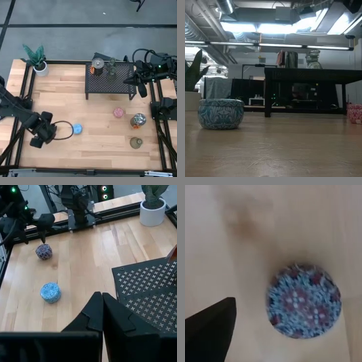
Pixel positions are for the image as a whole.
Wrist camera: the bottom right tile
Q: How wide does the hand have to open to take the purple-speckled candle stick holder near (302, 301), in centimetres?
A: 5.9
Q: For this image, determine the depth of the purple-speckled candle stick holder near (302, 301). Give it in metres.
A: 0.171
